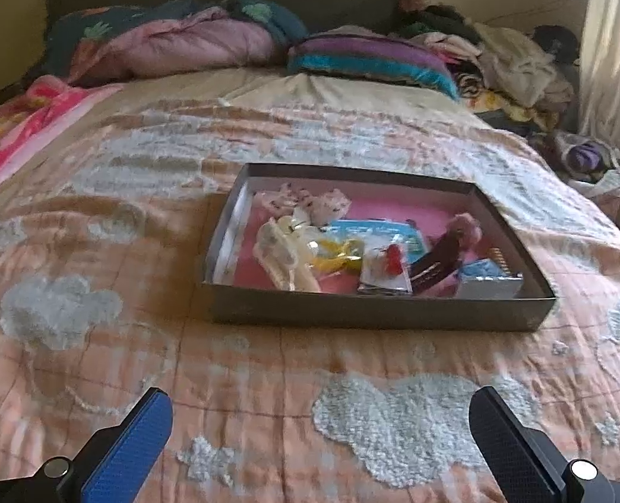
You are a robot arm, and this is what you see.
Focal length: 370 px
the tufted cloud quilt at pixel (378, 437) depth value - 213 millimetres.
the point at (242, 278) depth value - 321 millimetres.
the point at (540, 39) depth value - 1554 millimetres.
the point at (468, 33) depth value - 1554 millimetres.
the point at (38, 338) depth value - 238 millimetres.
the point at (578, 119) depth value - 1435 millimetres.
